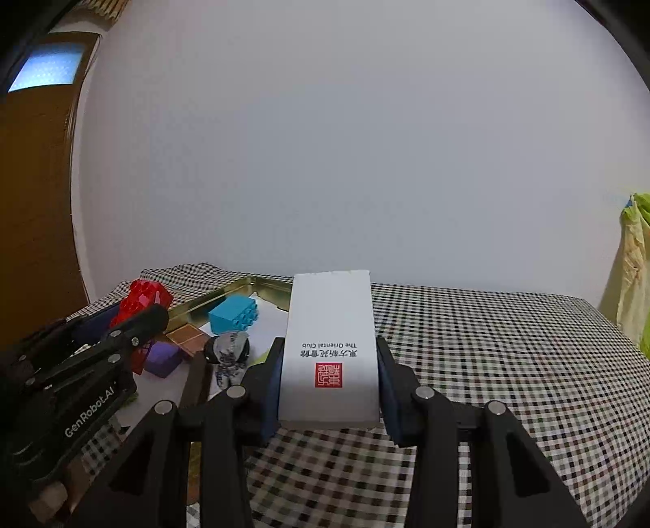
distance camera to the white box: 10 centimeters
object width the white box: 4 centimeters
